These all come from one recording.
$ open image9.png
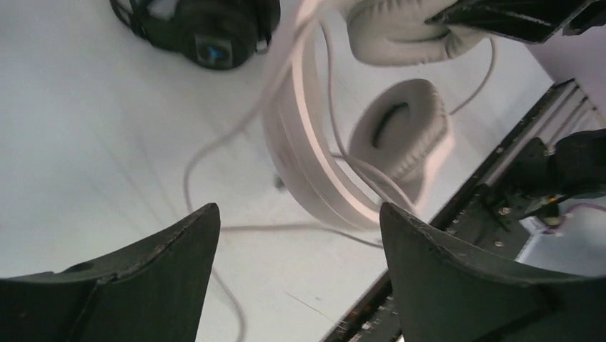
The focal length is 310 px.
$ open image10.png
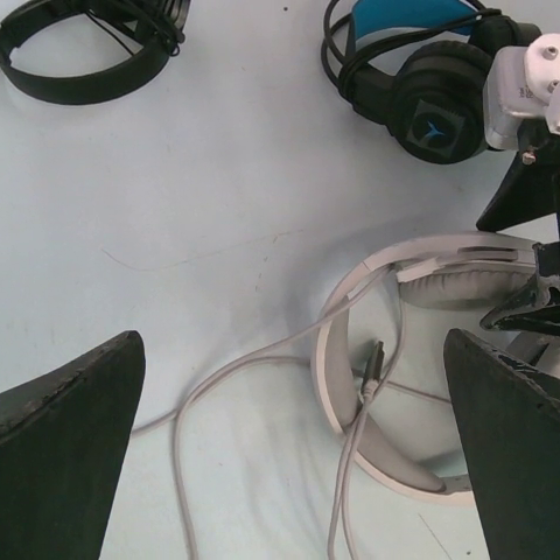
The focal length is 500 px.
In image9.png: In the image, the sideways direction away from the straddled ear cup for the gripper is left.
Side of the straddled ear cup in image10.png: right.
